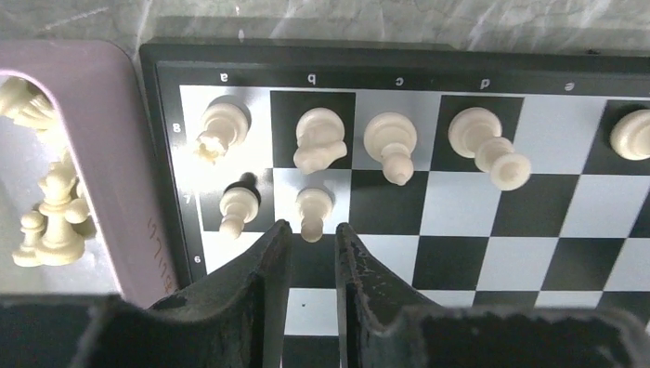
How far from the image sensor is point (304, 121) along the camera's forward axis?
14.7 cm

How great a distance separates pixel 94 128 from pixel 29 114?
1.72 inches

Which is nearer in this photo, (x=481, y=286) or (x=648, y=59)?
(x=648, y=59)

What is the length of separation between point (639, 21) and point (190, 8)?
0.562ft

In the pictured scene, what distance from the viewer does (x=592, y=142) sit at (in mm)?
156

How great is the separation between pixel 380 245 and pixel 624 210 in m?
0.107

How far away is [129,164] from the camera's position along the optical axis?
0.499 feet

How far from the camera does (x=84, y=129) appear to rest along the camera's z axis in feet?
0.410

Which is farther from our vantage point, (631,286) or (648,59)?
(631,286)

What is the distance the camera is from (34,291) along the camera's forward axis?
21.1cm

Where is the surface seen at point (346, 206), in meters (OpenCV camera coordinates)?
(0.009, 0.010, 0.170)

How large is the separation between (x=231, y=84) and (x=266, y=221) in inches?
2.37

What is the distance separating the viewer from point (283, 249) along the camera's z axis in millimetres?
130

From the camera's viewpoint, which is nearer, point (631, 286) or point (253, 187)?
point (253, 187)

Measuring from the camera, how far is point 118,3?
148 millimetres

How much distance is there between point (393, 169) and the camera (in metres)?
0.127

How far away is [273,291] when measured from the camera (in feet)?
0.359

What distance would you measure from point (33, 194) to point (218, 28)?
118 mm

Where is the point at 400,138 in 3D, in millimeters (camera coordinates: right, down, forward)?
(27, -16, 144)

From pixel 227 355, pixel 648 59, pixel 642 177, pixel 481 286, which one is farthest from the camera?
pixel 481 286

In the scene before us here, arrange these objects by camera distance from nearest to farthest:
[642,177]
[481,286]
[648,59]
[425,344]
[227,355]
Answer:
[425,344], [227,355], [648,59], [642,177], [481,286]

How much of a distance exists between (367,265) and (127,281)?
101 mm

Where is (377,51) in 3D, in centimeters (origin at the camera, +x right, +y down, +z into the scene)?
(1.9, -4.7, 14.2)
